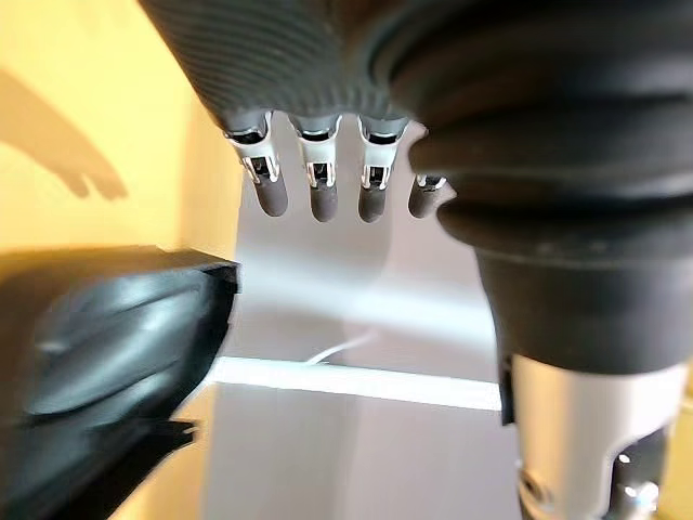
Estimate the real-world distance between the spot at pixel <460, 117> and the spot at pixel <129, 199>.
226 millimetres
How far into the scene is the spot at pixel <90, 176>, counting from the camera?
177 millimetres
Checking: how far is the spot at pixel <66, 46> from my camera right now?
149 millimetres
